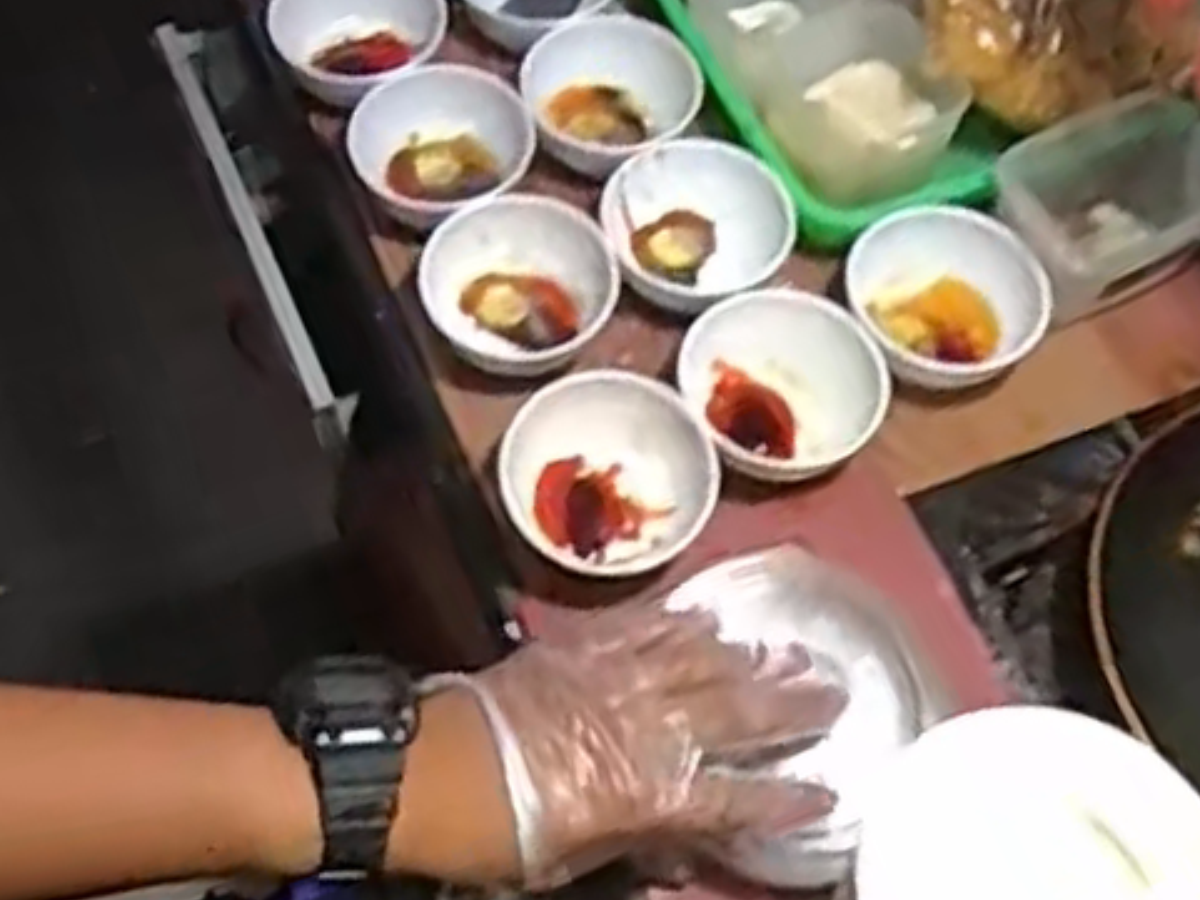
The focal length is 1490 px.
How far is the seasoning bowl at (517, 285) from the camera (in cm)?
73.3
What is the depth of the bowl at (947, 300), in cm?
73.3
